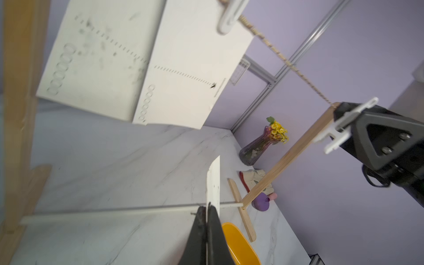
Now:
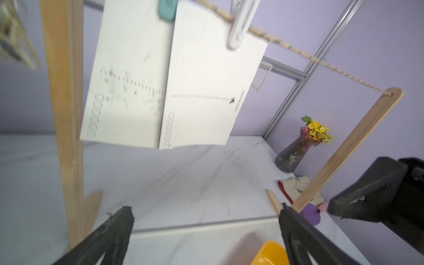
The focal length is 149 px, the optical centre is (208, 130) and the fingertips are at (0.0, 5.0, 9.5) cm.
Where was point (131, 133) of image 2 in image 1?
[103, 99]
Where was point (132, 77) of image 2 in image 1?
[113, 35]
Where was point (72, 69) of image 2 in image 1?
[37, 6]
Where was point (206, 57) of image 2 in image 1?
[196, 34]
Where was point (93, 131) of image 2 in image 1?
[56, 89]
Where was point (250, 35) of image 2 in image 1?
[239, 24]
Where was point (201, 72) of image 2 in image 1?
[188, 49]
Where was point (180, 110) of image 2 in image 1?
[161, 85]
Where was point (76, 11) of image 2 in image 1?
out of view
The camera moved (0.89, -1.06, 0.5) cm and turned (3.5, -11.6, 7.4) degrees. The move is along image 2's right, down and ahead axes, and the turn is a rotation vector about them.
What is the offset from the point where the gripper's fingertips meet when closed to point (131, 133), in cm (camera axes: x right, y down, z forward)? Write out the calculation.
Same point in image 1: (103, 99)
Lens distortion: small, but non-square pixels can throw off triangulation
Depth by eye ≈ 15.9 cm
Right of the camera = (x - centre x) · depth / focal length = (131 - 208) · 15.9 / 149 = -8.2 cm
Down from the camera = (y - centre y) · depth / focal length = (133 - 130) · 15.9 / 149 = 0.3 cm
Offset = (right, down, depth) - fingertips = (-8.2, 0.3, 15.9) - (0.0, 5.0, 9.5) = (-8.2, -4.7, 6.4) cm
Would the fingertips close on that exact spot? no
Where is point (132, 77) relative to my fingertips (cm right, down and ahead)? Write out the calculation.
Same point in image 1: (113, 35)
Lens distortion: small
With the camera's turn undone = (113, 35) rotated by (-3.5, 11.6, -7.4) degrees = (144, 65)
Parallax in x = 144 - 132 = 12 px
Pixels from centre = 144 - 208 = -64 px
Depth = (focal length · move right - pixels from centre · move ahead) / parallax = (149 · 0.89 - (-64) · 0.5) / 12 = (132.61 - (-32)) / 12 = 164.61 / 12 = 13.7 cm
Right of the camera ≈ -7.0 cm
Down from the camera ≈ -4.6 cm
Offset = (right, down, depth) - fingertips = (-7.0, -4.6, 13.7) - (0.0, 5.0, 9.5) = (-7.0, -9.6, 4.2) cm
Would the fingertips close on that exact spot? no
